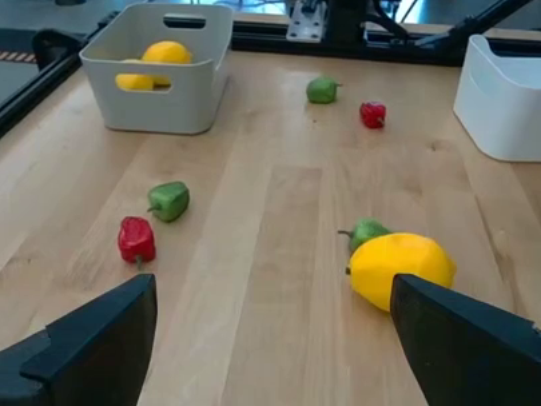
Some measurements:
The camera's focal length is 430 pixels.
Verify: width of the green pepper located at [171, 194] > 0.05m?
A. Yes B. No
B
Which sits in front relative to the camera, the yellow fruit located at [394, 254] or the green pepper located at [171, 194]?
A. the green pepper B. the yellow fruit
B
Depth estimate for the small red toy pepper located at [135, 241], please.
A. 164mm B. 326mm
B
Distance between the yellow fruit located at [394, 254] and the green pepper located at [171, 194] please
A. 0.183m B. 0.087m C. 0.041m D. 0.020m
A
